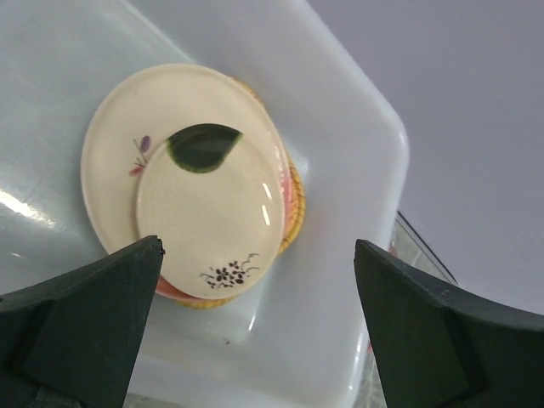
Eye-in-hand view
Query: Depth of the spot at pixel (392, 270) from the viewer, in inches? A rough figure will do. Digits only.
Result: 4
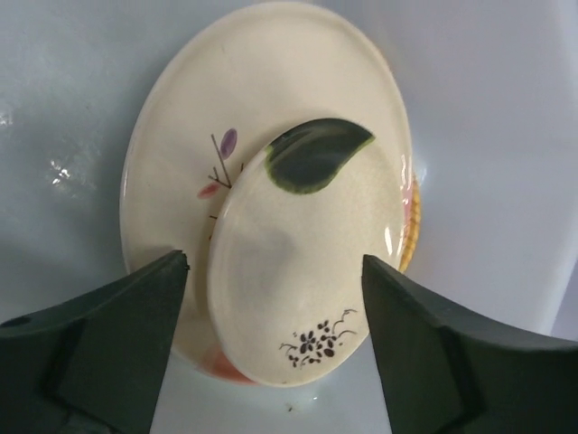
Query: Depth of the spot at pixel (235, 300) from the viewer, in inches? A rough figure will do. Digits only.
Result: 7
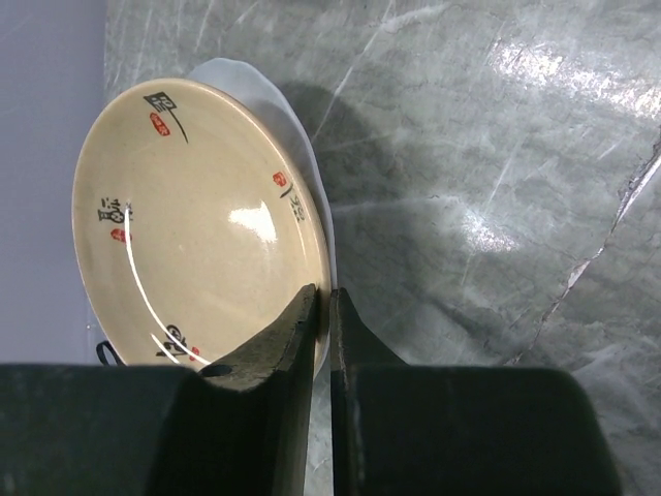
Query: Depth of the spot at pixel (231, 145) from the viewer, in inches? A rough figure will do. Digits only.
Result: 7
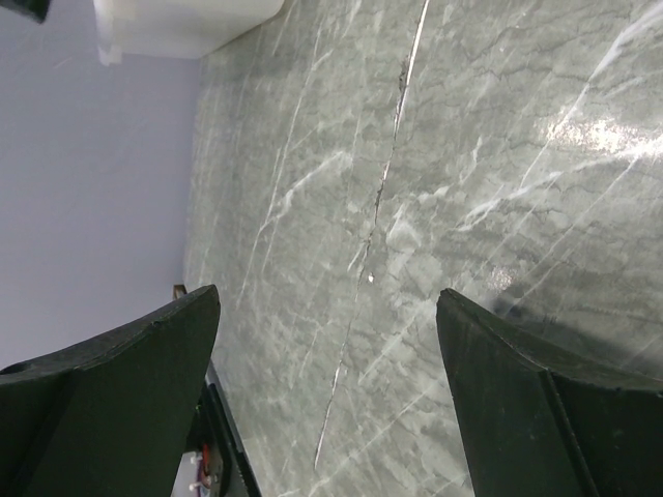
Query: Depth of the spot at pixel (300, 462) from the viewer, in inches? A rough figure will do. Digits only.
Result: 11
